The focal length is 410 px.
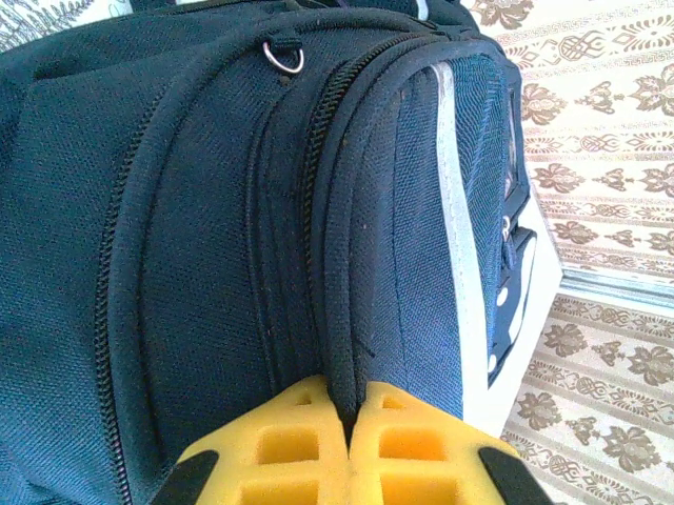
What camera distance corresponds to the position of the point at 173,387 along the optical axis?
8.6 centimetres

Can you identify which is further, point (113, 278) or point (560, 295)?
point (560, 295)

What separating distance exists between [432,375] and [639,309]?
80.2cm

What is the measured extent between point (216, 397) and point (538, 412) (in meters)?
0.777

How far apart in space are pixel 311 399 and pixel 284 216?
0.037 metres

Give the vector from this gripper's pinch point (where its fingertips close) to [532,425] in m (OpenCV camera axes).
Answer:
(0.334, 0.268, 0.620)

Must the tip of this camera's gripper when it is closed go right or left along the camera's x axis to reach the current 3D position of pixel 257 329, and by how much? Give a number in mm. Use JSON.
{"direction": "left", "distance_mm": 19}

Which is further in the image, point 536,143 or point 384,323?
point 536,143

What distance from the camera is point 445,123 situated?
98mm

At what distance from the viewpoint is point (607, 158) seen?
0.526 metres

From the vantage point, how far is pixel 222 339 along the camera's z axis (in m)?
0.086

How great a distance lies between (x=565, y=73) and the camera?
1.490ft

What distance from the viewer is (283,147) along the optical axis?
8.6cm

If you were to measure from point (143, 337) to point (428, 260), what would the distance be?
2.57 inches

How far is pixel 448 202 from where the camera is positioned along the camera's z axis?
0.335ft

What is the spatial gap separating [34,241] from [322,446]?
0.075 meters

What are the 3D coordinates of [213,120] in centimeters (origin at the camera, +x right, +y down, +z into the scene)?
(-2.7, -2.8, 8.8)

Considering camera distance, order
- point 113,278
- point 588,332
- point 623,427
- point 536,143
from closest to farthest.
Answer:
point 113,278 → point 536,143 → point 623,427 → point 588,332

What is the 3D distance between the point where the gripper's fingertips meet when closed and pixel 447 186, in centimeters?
5.7

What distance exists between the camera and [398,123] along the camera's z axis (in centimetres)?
8.6

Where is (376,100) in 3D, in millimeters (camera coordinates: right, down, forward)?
(7, -30, 82)

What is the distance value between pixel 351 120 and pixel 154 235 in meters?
0.046

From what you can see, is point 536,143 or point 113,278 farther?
point 536,143

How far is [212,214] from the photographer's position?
86 millimetres

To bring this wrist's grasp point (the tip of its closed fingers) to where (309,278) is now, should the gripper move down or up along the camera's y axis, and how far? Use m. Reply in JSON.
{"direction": "up", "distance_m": 0.029}

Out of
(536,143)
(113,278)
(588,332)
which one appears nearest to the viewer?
(113,278)

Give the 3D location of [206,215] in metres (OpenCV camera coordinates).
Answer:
(-0.028, -0.008, 0.086)
